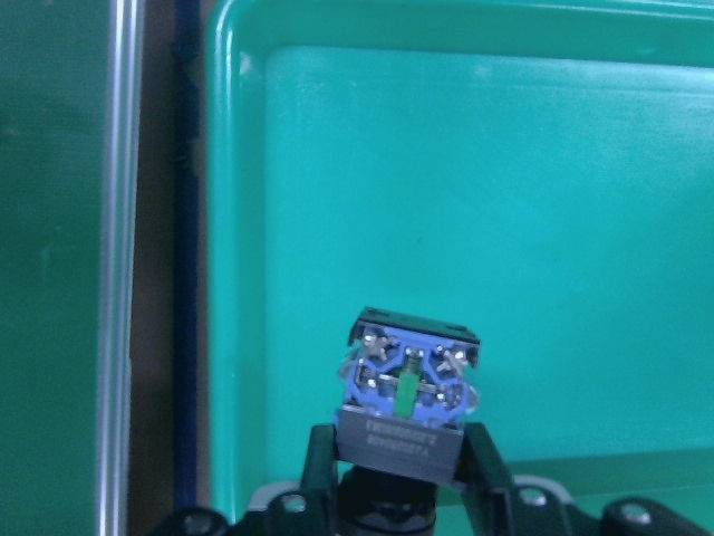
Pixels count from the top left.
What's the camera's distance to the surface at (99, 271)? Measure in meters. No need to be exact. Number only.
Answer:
0.15
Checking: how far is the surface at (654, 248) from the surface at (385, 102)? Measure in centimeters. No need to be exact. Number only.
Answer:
15
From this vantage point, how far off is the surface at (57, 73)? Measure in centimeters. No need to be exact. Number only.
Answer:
15
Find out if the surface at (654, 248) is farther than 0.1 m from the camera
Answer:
Yes.
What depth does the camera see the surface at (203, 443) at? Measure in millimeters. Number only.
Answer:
231
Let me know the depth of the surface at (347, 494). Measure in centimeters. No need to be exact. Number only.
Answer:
14
